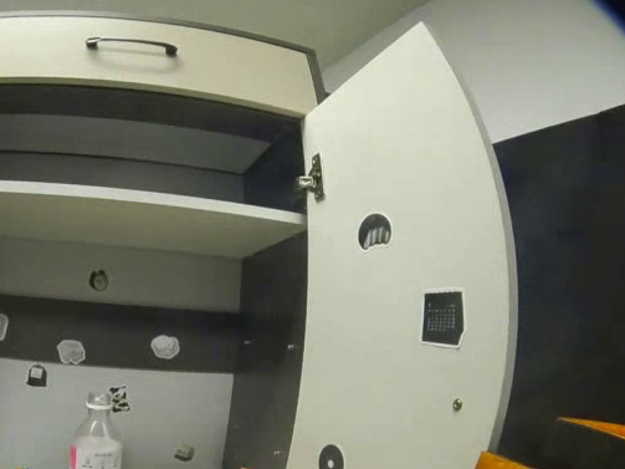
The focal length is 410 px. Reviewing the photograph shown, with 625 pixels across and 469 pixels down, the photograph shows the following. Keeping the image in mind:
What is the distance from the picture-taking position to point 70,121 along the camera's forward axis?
0.49 meters

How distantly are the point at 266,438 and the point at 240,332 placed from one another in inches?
8.76

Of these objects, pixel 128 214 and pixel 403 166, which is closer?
pixel 403 166

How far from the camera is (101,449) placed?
1.033 ft

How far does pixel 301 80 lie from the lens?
0.54 metres

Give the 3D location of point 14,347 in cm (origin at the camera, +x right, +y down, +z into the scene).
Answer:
(-46.2, 19.9, 47.0)

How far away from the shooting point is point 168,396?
0.57 meters

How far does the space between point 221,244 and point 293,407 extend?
0.30 m

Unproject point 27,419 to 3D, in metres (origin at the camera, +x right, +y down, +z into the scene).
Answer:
(-0.426, 0.333, 0.438)

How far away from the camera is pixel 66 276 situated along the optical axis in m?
0.55

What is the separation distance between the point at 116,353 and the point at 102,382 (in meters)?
0.06

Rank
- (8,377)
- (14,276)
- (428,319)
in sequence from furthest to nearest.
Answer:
(14,276) → (8,377) → (428,319)

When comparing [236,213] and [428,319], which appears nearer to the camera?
[428,319]

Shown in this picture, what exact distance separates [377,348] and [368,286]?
0.208ft

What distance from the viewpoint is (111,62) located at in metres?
0.42

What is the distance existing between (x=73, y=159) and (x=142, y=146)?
0.14 m

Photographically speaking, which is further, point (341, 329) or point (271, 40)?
point (271, 40)

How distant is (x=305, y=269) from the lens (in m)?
0.49

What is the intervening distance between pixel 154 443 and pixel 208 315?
266 mm

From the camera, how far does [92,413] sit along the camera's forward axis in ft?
1.10

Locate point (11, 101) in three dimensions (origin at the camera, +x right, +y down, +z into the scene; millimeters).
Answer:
(-367, -229, 397)

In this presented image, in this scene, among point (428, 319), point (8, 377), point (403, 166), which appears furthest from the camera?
point (8, 377)

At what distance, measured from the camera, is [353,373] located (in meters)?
0.34
